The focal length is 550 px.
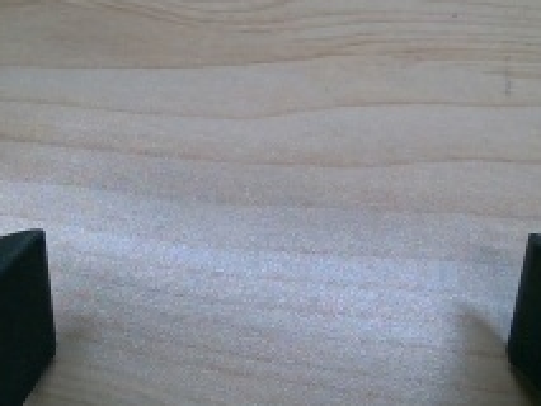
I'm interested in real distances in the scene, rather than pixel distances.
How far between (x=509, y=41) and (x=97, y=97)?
0.168ft

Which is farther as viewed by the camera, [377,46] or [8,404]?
[377,46]

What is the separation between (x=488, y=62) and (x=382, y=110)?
0.015 m

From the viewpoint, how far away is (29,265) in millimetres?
41

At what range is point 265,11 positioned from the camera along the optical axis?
0.242ft

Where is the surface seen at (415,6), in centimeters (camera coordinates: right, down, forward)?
(1.9, -2.6, 7.4)

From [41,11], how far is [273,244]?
47 millimetres

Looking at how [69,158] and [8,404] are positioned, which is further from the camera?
[69,158]

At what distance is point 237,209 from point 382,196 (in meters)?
0.016

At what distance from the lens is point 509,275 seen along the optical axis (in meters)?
0.056

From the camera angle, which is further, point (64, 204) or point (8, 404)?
point (64, 204)

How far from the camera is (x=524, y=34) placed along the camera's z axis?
0.071m

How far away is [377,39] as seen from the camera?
0.071m

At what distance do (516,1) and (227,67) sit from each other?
0.039 m

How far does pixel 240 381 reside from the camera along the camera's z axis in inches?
2.01

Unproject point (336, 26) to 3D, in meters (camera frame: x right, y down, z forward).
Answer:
(0.008, -0.023, 0.072)

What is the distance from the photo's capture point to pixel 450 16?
0.073 meters

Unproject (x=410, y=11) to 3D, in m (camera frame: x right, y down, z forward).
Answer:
(0.018, -0.025, 0.073)

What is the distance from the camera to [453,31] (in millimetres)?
72

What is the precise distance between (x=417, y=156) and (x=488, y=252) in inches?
0.51

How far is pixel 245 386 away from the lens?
0.166 ft
